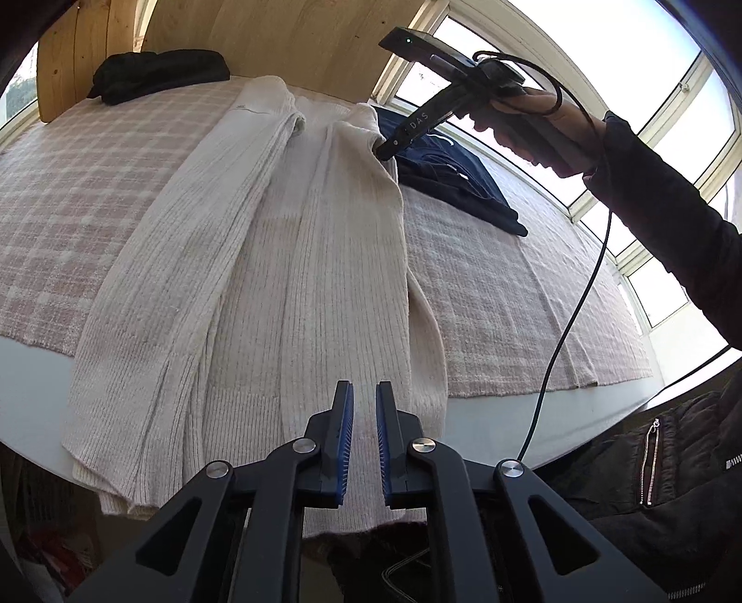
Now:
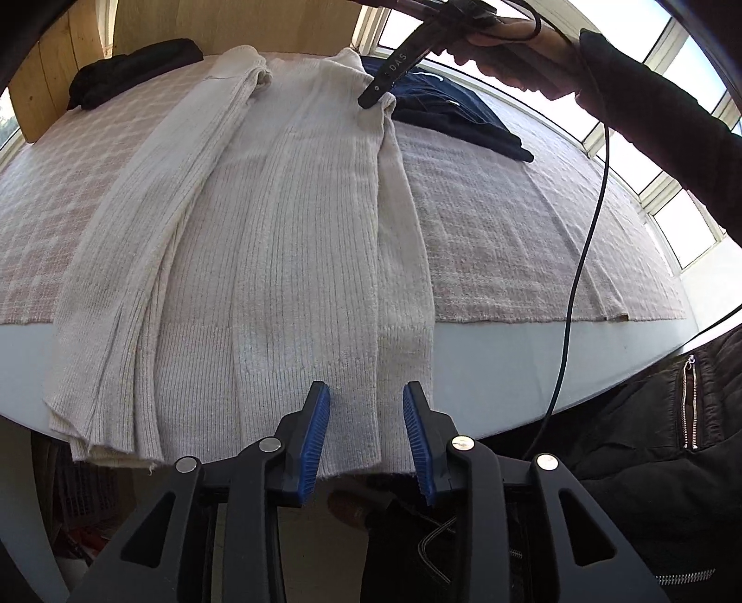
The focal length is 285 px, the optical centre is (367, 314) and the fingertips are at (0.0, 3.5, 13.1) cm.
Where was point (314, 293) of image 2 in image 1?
[356, 375]
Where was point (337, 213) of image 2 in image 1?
[372, 294]
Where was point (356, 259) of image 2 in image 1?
[392, 345]
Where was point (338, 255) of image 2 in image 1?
[376, 339]
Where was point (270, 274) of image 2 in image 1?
[316, 353]
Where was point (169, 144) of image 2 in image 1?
[206, 182]
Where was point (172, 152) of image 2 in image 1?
[210, 194]
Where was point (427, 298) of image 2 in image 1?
[442, 379]
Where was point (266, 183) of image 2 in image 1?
[304, 250]
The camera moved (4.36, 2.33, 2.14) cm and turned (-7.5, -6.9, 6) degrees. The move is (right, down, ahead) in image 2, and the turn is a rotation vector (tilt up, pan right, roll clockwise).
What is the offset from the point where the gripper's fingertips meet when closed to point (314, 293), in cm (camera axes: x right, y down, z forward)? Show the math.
Match in image 1: (356, 375)
Lens distortion: small
Without the rotation = (356, 375) rotated by (7.5, 6.9, -6) degrees = (395, 336)
Shift in x = 395 - 314 = 81 px
Pixels from centre = 395 - 367 = 28 px
Depth = (focal length × move right - pixels from centre × move ahead) / shift = (285 × 4.36 - 28 × 2.14) / 81 = (1242.6 - 59.92) / 81 = 1182.68 / 81 = 14.6 cm
Right of the camera = (x - centre x) × depth / focal length = (314 - 367) × 14.6 / 285 = -2.7 cm
Down from the camera = (y - centre y) × depth / focal length = (293 - 314) × 14.6 / 285 = -1.1 cm
From the fingertips = (right, down, depth) - fingertips = (-2.7, -1.1, 14.6) - (0.0, 3.5, 13.1) = (-2.7, -4.6, 1.5) cm
Between the fingers? no
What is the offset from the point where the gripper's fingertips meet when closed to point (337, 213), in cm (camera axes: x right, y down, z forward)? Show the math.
Match in image 1: (372, 294)
Lens distortion: small
Without the rotation = (372, 294) rotated by (7.5, 6.9, -6) degrees = (403, 253)
Shift in x = 403 - 337 = 66 px
Pixels from centre = 403 - 367 = 36 px
Depth = (focal length × move right - pixels from centre × move ahead) / shift = (285 × 4.36 - 36 × 2.14) / 66 = (1242.6 - 77.04) / 66 = 1165.56 / 66 = 17.7 cm
Right of the camera ≈ -1.9 cm
Down from the camera ≈ -6.5 cm
From the fingertips = (right, down, depth) - fingertips = (-1.9, -6.5, 17.7) - (0.0, 3.5, 13.1) = (-1.9, -10.0, 4.6) cm
Between the fingers? no
